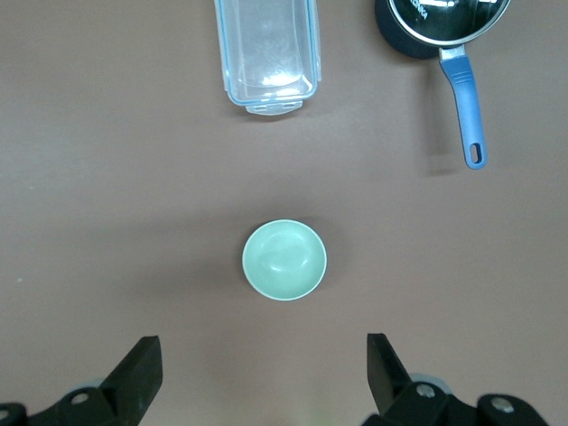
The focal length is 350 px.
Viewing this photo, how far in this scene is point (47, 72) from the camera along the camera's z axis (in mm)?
562

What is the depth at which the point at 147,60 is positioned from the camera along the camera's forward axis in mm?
555

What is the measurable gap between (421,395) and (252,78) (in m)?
0.499

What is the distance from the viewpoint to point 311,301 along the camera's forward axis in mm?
615

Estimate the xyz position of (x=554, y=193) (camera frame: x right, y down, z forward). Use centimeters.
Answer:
(45.0, -3.2, 57.2)

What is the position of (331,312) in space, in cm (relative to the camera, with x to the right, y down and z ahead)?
(8.5, 17.7, 61.7)

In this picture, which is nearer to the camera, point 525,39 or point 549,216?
point 525,39

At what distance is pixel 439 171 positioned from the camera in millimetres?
572

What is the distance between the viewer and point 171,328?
62.8 cm

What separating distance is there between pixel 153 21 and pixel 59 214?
1.175 ft

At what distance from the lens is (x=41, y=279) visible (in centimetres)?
62.0

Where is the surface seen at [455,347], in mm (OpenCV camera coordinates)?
(309, 241, 620)

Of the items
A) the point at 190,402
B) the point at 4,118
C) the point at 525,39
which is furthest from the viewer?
the point at 190,402

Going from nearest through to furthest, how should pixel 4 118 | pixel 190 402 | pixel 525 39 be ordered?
pixel 525 39, pixel 4 118, pixel 190 402

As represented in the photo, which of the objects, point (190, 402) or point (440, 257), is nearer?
point (440, 257)

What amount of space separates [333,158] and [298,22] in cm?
20.9

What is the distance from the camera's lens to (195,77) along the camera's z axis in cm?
55.8

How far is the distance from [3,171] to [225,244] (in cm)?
39.5

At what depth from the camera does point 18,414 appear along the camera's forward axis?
9.8cm

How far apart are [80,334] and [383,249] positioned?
0.565 meters

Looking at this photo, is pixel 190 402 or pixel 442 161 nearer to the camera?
pixel 442 161

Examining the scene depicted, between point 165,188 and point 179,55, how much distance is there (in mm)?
214

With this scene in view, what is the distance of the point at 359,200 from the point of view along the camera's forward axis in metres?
0.584
